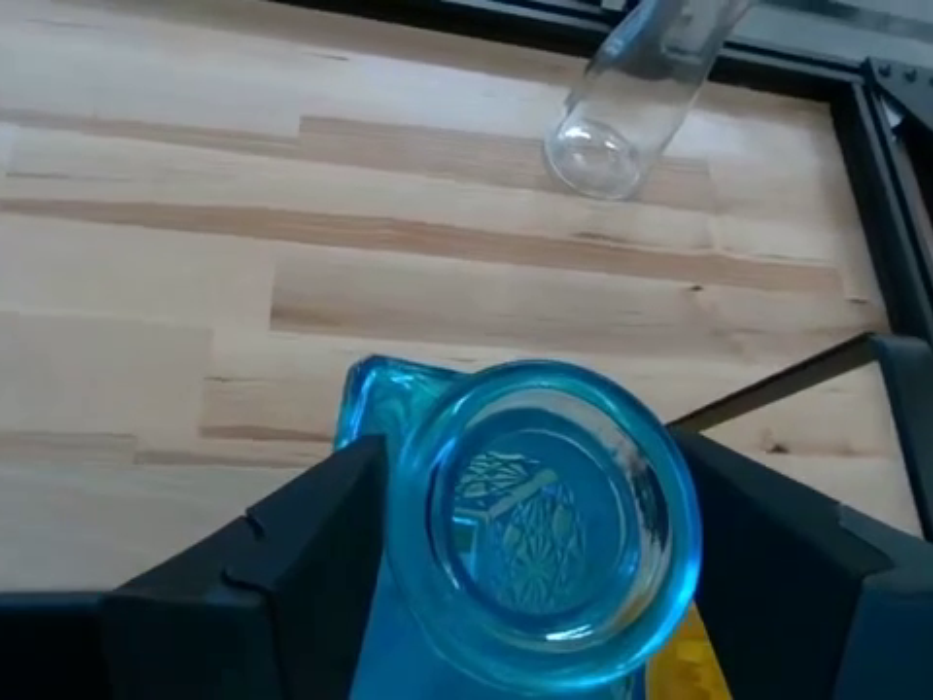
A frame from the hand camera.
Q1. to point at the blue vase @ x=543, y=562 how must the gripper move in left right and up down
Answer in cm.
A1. 0.1 cm right, 0.6 cm down

